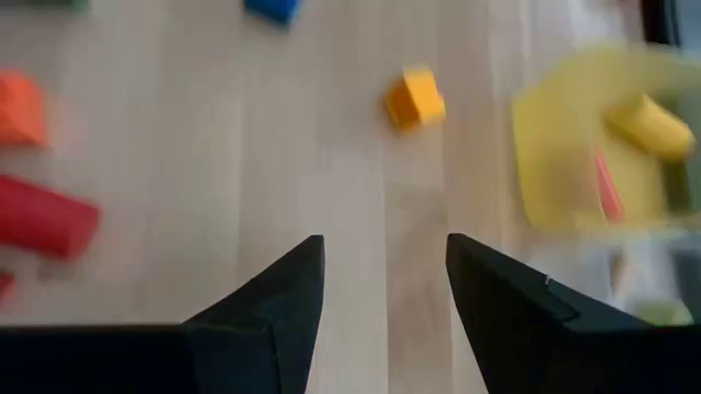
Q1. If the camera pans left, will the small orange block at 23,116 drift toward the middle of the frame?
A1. yes

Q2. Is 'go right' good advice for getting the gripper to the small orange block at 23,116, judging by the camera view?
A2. no

